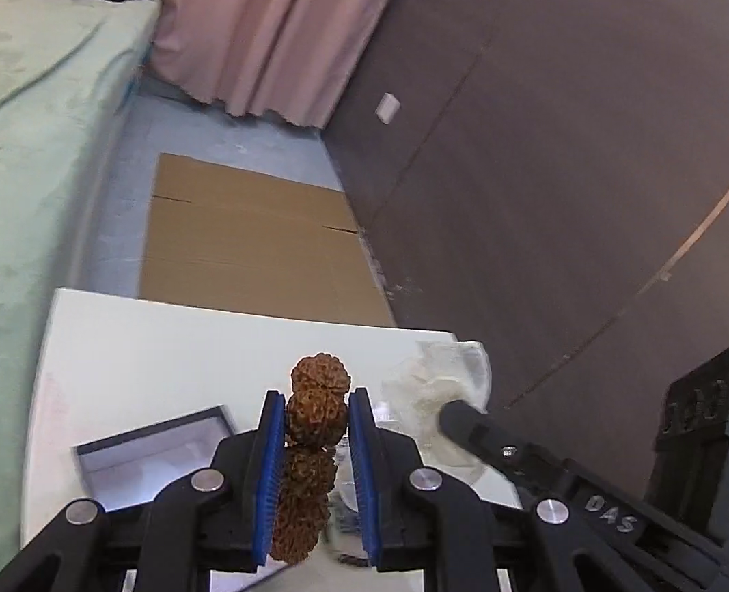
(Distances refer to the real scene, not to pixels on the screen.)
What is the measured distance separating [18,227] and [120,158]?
94.5 centimetres

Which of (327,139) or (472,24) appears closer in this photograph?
(472,24)

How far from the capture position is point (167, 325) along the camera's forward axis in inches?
13.25

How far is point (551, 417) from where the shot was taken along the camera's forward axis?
2.386 feet

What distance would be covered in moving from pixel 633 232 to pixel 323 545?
0.679m

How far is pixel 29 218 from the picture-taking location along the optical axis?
32.5cm

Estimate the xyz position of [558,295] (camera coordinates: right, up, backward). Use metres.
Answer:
(0.379, 0.001, -0.758)

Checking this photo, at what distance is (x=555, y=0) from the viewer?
74.5 cm

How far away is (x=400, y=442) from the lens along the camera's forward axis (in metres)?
0.098

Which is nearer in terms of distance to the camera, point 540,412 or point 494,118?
point 540,412

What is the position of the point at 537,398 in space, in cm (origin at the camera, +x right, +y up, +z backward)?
(34.4, -19.9, -76.3)

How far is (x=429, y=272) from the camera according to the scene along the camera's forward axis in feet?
3.593

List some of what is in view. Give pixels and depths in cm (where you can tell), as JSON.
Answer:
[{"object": "open dark jewelry box", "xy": [154, 457], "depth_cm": 22.4}, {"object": "brown beaded bracelet", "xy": [311, 453]}, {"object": "bench", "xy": [154, 358], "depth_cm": 31.0}]

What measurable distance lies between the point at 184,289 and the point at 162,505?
3.067 ft

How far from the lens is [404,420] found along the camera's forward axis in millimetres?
194

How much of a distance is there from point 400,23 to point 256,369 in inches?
56.99

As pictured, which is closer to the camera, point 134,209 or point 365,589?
point 365,589

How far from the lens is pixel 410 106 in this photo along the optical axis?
1228mm
